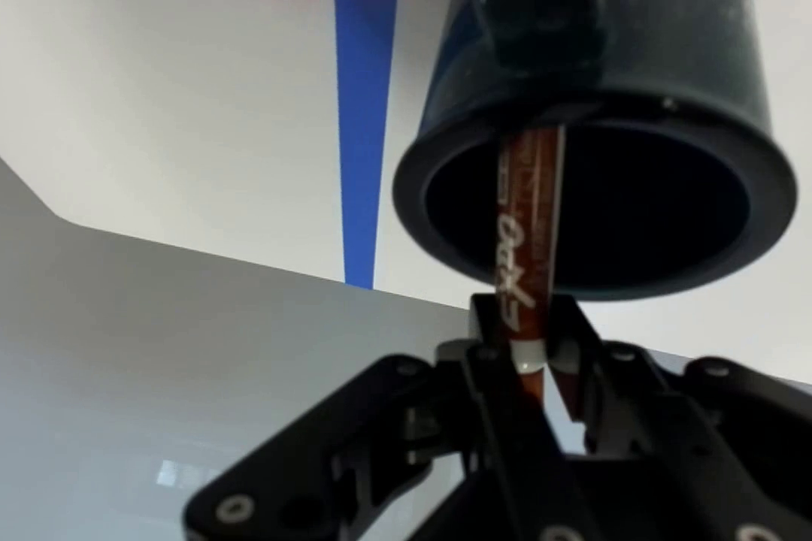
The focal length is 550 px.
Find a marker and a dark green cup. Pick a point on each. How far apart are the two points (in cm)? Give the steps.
Marker: pixel (530, 233), depth ≈ 14.9 cm
Dark green cup: pixel (686, 60), depth ≈ 12.5 cm
Offset across the image ≈ 4.8 cm
Depth offset = 14.9 - 12.5 = 2.4 cm
Straight-line distance = √(offset across the image² + depth offset²) = √(4.8² + 2.4²) = 5.4 cm
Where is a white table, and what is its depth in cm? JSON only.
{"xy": [160, 150], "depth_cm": 32.5}
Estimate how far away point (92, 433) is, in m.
0.955
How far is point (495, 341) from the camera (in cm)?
14.4
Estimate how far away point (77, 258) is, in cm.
110.7
